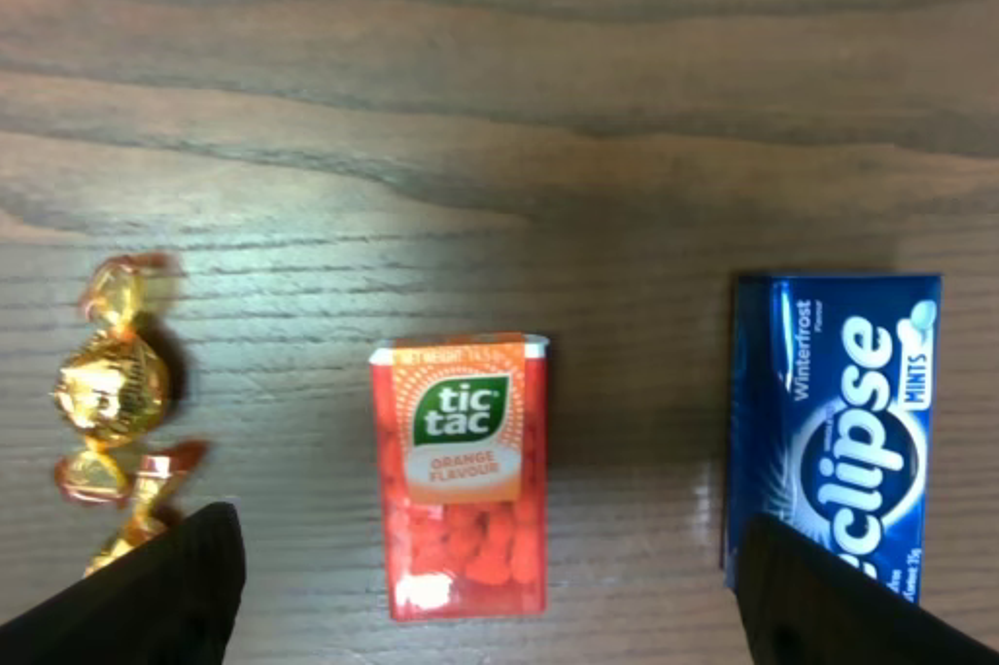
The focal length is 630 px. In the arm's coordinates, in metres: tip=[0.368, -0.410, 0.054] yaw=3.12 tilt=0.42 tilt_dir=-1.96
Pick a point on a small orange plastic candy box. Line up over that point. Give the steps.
Small orange plastic candy box: at (457, 384)
Going straight down, the gripper lands at: (458, 465)
Error right in the image: about 0.000 m
Error up in the image: about 0.018 m
Image right, in the arm's axes = (cos(yaw), sin(yaw)) = (cos(3.12), sin(3.12)) = (-1.000, 0.022)
Image up, in the arm's axes = (-sin(yaw), cos(yaw)) = (-0.022, -1.000)
Move = error right * image right + error up * image up = 0.000 * (-1.000, 0.022) + 0.018 * (-0.022, -1.000) = (0.000, -0.018) m
Target = tip + move = (0.368, -0.410) + (0.000, -0.018) = (0.368, -0.428) m
Length of the move = sqrt(0.000^2 + (-0.018)^2) = 0.018 m
Already lined up (within 0.02 m)? 0.018 < 0.02, so yes
